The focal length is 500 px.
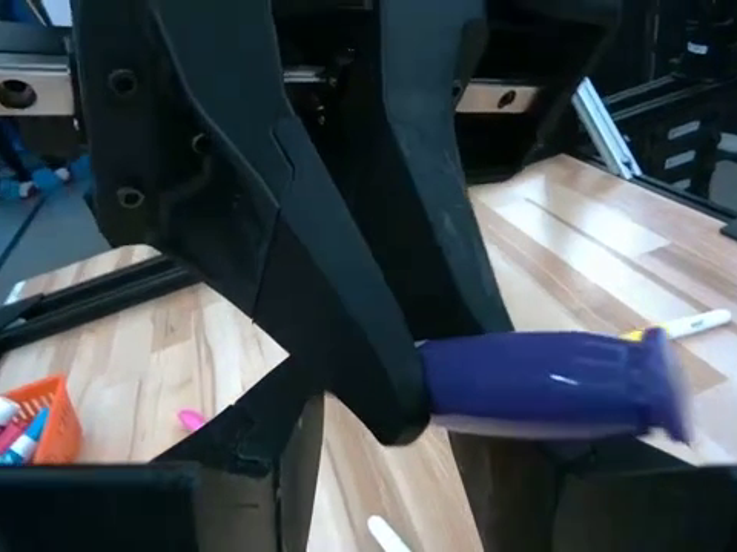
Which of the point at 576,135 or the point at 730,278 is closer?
the point at 730,278

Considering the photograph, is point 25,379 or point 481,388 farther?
point 25,379

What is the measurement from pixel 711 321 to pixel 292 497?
38.8 centimetres

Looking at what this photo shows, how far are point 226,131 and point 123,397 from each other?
0.435 metres

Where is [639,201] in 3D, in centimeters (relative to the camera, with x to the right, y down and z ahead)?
(27.4, -7.5, 51.7)

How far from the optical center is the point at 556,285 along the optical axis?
0.436 m

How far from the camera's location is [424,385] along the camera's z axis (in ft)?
0.225

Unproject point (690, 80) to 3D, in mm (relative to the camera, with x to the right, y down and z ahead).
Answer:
(430, -262, 687)

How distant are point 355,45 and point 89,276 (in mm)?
676

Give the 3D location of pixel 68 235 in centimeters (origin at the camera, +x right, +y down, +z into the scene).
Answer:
(-197.6, -26.8, 315.0)

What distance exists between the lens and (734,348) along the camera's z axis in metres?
0.344

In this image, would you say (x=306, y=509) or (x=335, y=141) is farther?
(x=335, y=141)

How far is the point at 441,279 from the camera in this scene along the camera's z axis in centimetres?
7.9

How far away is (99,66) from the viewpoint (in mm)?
77

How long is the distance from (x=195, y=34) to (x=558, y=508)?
0.082 m

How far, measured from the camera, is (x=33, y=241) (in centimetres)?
323.2

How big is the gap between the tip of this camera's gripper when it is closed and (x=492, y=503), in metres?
0.037

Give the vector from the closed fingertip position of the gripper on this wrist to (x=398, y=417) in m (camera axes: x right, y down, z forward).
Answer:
(0.000, -0.001, -0.041)

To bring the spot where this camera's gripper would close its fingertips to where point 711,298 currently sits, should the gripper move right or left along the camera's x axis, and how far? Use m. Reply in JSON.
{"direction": "right", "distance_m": 0.254}

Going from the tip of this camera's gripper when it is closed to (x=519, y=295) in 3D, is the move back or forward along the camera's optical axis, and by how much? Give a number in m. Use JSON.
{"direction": "forward", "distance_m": 0.327}

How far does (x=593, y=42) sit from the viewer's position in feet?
0.444

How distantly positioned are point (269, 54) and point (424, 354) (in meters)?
0.052

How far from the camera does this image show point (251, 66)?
7.6cm

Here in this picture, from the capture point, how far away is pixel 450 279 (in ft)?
0.256

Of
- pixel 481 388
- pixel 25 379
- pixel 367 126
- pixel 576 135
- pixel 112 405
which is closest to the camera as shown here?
pixel 481 388

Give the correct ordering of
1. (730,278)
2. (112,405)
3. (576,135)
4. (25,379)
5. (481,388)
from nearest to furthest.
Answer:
(481,388) < (730,278) < (112,405) < (25,379) < (576,135)

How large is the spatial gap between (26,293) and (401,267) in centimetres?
74.1
